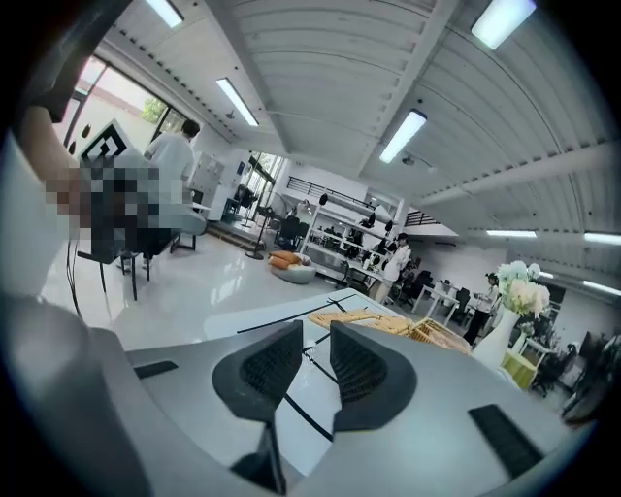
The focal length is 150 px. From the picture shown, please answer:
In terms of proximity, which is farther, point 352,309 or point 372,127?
point 372,127

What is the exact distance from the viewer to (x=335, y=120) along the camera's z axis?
79.82 inches

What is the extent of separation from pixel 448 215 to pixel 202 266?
578.7 centimetres

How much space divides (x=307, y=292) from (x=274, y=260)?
2.724ft

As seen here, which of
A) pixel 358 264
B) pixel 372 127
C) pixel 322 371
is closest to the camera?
pixel 322 371

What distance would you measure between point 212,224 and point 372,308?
443.0cm

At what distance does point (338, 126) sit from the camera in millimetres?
2163

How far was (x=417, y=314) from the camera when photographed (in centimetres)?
302.2

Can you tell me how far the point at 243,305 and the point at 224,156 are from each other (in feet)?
14.262

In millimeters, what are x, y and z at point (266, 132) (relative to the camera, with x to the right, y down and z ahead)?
(-1165, -2925, 2983)

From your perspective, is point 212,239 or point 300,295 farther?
point 212,239

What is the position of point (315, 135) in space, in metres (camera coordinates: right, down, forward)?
(0.054, -2.431, 2.645)

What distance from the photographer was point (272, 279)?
246.5 cm

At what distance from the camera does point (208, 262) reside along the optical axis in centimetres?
204.2

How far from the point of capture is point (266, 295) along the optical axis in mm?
1908

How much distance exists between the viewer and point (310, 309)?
0.359 metres

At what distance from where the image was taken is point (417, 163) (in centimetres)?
221.5
